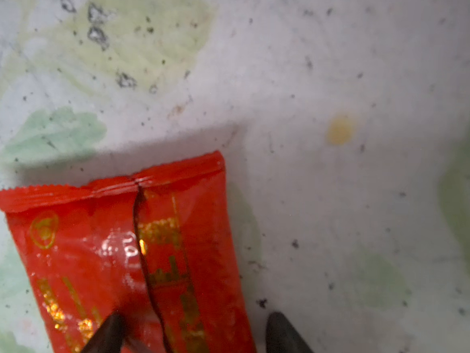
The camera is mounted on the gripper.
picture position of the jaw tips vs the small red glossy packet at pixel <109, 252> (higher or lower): Lower.
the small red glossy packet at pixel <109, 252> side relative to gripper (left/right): Left.
